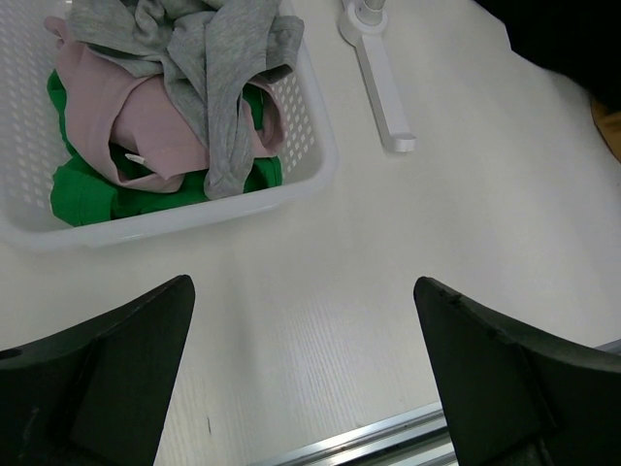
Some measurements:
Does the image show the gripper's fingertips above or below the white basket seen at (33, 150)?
Below.

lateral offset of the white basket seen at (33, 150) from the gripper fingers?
23.1cm to the left.

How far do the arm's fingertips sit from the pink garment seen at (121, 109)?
About 24.9cm.

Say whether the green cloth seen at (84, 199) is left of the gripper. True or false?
true

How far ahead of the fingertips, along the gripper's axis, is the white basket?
About 17.2cm.

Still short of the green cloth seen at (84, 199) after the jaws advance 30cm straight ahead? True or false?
false

